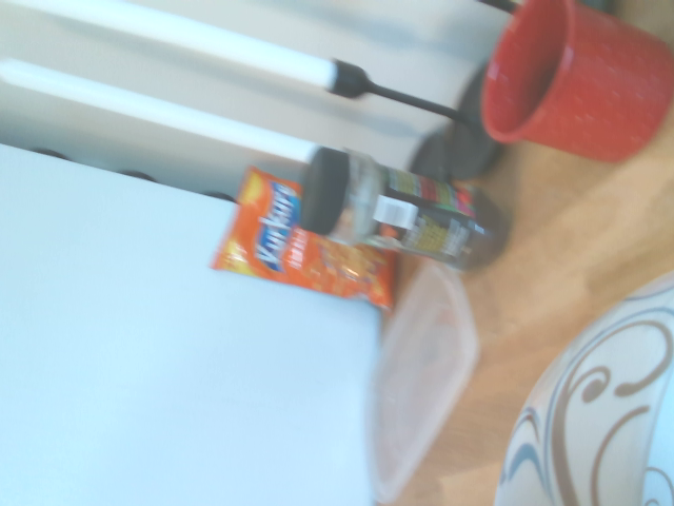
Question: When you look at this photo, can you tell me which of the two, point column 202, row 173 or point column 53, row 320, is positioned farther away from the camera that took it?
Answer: Point column 202, row 173.

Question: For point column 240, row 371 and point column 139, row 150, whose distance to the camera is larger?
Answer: Point column 139, row 150.

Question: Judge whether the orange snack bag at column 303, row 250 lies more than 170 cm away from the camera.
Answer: Nope.

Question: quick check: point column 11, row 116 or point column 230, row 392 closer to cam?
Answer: Point column 230, row 392.

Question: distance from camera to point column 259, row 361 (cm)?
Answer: 66.2 cm.

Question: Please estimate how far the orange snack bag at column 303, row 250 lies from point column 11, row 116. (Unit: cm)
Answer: 37.2 cm.

